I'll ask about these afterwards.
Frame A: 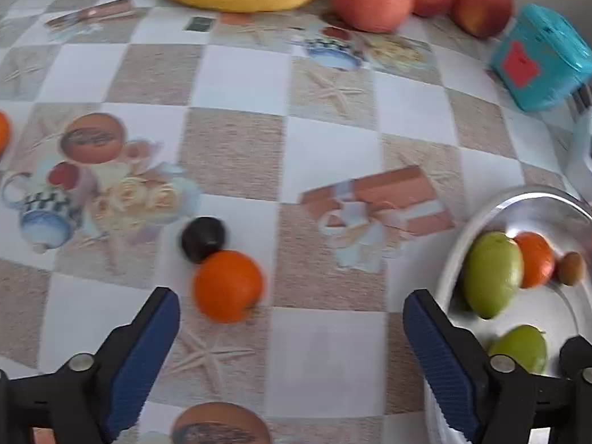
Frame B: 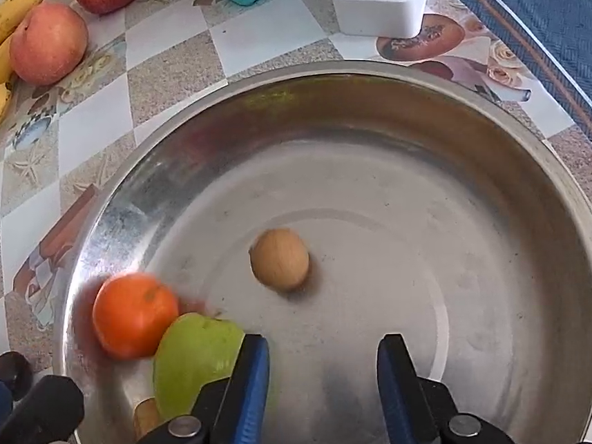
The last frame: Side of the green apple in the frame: left.
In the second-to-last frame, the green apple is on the right.
